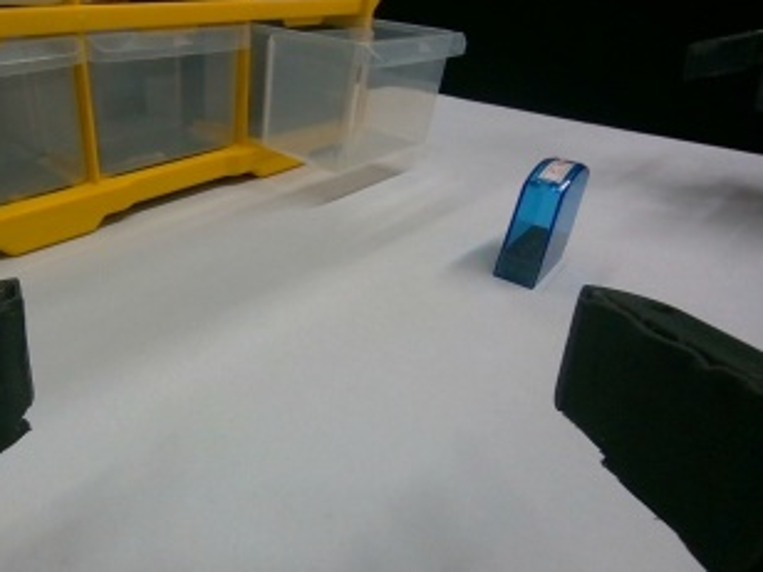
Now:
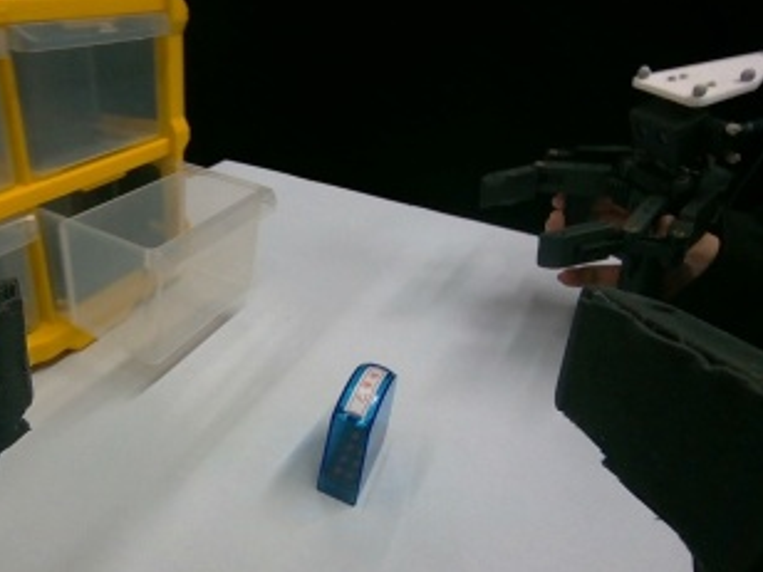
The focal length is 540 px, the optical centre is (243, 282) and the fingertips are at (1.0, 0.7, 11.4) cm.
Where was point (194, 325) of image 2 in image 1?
[375, 152]
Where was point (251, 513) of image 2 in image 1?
[428, 282]
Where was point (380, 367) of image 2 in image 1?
[566, 161]
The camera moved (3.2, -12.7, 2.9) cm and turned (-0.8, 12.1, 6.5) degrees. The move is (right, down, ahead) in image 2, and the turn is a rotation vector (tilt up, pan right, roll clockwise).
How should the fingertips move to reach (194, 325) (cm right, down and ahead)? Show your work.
Same point in image 1: (375, 152)
Lens distortion: small
Without the rotation = (375, 152) rotated by (0.8, -12.1, -6.5) degrees = (243, 140)
Parallax in y = 140 − 325 = -185 px
Pixels from centre = 140 − 282 = -142 px
Depth = (focal length × move down − pixels from centre × move ahead) ÷ parallax = (540 × (-12.7) − (-142) × 2.9) ÷ (-185) = (-6858 − (-411.8)) ÷ (-185) = -6446.2 ÷ (-185) = 34.8 cm
Right of the camera = (x − centre x) × depth ÷ focal length = (194 − 243) × 34.8 ÷ 540 = -3.2 cm
Down from the camera = (y − centre y) × depth ÷ focal length = (325 − 282) × 34.8 ÷ 540 = 2.8 cm
Offset = (right, down, depth) − fingertips = (-3.2, 2.8, 34.8) − (1.0, 0.7, 11.4) = (-4.2, 2.1, 23.4) cm
Would closing now pinch that exact spot? no
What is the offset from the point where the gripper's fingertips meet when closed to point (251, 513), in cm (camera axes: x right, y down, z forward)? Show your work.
Same point in image 1: (428, 282)
Lens distortion: small
Without the rotation = (428, 282) rotated by (0.8, -12.1, -6.5) degrees = (306, 261)
Parallax in y = 261 − 513 = -252 px
Pixels from centre = 261 − 282 = -21 px
Depth = (focal length × move down − pixels from centre × move ahead) ÷ parallax = (540 × (-12.7) − (-21) × 2.9) ÷ (-252) = (-6858 − (-60.9)) ÷ (-252) = -6797.1 ÷ (-252) = 27.0 cm
Right of the camera = (x − centre x) × depth ÷ focal length = (251 − 243) × 27.0 ÷ 540 = 0.4 cm
Down from the camera = (y − centre y) × depth ÷ focal length = (513 − 282) × 27.0 ÷ 540 = 11.6 cm
Offset = (right, down, depth) − fingertips = (0.4, 11.6, 27.0) − (1.0, 0.7, 11.4) = (-0.6, 10.9, 15.6) cm
Would closing now pinch that exact spot? no
